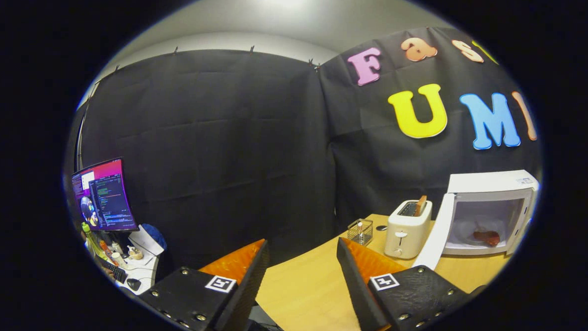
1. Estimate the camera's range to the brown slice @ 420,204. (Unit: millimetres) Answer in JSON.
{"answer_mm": 381}
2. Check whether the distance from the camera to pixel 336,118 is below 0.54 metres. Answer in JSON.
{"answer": false}
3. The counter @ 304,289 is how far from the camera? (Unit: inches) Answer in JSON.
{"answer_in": 12.6}
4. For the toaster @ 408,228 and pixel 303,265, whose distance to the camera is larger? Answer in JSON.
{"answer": "pixel 303,265"}
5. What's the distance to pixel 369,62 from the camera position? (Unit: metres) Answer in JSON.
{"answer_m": 0.780}
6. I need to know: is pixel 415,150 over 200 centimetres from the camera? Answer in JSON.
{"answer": false}
